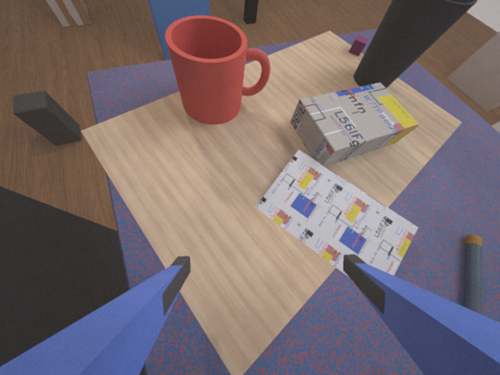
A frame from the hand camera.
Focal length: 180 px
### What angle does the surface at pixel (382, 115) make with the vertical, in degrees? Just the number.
90

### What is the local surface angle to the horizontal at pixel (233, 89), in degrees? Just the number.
90

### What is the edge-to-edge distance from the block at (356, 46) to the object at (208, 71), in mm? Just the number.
214

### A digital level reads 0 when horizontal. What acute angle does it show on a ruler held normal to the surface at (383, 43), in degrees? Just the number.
6

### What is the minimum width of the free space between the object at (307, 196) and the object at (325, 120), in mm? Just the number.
6

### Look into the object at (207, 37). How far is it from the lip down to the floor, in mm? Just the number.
68

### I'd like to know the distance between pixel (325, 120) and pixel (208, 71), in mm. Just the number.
126

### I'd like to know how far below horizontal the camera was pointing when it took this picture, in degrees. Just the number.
65

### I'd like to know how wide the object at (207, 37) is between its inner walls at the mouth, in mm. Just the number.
64

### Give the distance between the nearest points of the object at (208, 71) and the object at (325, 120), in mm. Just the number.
43

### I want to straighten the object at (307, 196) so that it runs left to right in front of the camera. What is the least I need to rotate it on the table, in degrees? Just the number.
37

